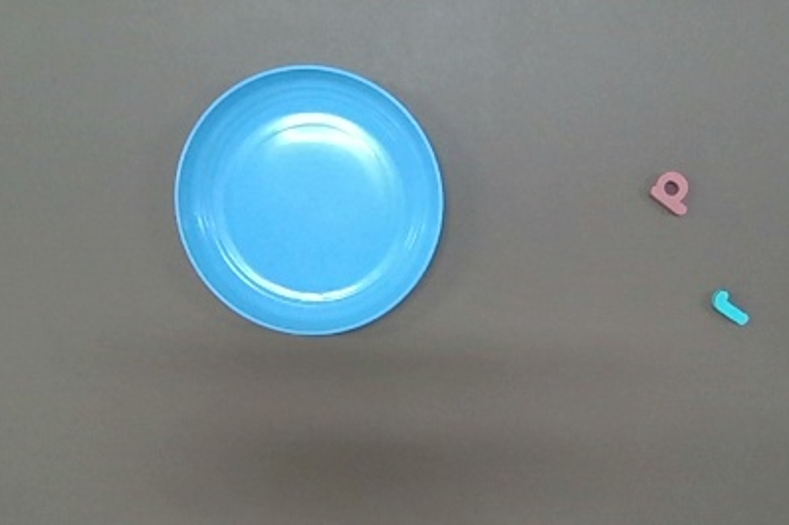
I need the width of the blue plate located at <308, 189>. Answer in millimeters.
198 millimeters wide.
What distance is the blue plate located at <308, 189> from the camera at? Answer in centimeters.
58.3 centimeters from the camera.
